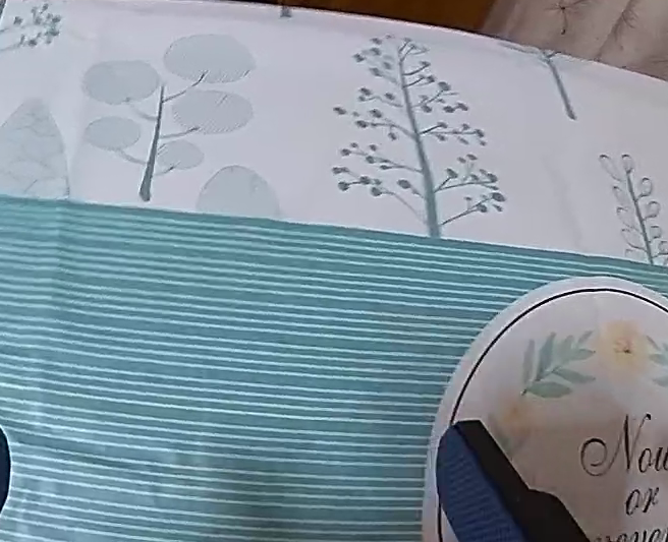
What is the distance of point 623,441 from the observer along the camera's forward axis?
0.255 metres

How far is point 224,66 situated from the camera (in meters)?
0.299

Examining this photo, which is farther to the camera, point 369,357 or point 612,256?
point 612,256

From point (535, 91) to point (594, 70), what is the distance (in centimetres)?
6.3

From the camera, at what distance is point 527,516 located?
0.091 meters

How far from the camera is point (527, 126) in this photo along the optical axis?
1.068ft

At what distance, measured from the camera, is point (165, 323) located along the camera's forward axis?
0.234 metres

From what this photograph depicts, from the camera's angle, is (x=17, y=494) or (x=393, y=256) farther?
(x=393, y=256)

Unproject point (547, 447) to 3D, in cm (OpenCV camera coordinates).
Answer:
(9.2, 7.3, 24.6)

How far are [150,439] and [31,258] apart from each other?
9.0cm

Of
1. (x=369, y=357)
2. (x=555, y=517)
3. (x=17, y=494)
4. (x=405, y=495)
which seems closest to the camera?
(x=555, y=517)

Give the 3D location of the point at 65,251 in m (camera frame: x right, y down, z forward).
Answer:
(-0.108, -0.008, 0.237)

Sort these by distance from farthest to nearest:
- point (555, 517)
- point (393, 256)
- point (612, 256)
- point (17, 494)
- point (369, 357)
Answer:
point (612, 256) > point (393, 256) > point (369, 357) > point (17, 494) > point (555, 517)

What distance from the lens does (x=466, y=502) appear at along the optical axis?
107 millimetres

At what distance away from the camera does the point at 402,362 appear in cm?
24.9

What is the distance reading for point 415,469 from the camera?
23.1 cm

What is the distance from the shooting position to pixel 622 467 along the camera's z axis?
0.819 feet

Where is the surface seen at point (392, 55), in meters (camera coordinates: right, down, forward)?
(0.034, -0.115, 0.325)

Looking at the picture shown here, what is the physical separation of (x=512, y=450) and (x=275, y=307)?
114 mm

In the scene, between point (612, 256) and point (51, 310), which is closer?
point (51, 310)

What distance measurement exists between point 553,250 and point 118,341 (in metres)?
0.202

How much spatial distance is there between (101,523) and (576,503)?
18.9 cm

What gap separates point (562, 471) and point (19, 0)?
1.190 ft
